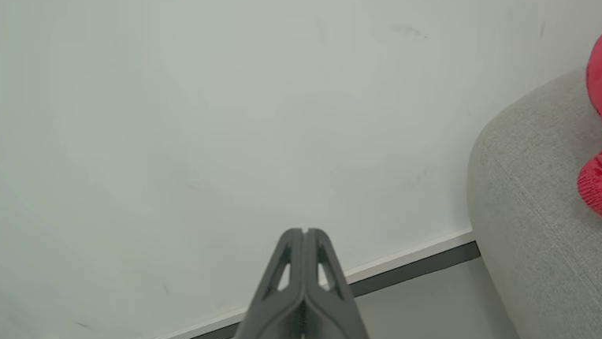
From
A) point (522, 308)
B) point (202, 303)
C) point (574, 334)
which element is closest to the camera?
point (574, 334)

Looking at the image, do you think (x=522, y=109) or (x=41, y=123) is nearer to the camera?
(x=522, y=109)

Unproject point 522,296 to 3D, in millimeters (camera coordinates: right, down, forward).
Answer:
(185, 106, 305)

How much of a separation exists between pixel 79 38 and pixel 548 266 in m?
0.637

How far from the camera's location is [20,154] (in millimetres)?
665

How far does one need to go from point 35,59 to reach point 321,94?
427 millimetres

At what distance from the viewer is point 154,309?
819 mm

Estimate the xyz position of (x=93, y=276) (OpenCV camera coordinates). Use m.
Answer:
(-0.441, 0.224, 0.786)

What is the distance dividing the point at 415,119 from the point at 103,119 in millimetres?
488

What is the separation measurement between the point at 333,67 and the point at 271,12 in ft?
0.360

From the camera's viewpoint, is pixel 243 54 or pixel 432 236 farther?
pixel 432 236

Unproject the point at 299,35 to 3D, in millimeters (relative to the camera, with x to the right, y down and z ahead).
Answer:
(-5, -180, 546)

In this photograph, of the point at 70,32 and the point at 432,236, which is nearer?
the point at 70,32

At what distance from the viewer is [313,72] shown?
1.864ft

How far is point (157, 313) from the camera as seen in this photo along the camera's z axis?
2.702 feet

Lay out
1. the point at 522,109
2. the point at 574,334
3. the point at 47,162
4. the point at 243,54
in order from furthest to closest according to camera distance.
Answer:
the point at 47,162, the point at 243,54, the point at 522,109, the point at 574,334

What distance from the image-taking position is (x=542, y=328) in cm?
27.1

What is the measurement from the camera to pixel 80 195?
2.276ft

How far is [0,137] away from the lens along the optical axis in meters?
0.653

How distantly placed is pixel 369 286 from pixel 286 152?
1.070ft

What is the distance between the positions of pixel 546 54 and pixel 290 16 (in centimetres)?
35.3

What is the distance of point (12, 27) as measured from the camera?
0.569 metres

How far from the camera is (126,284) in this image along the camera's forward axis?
0.790m
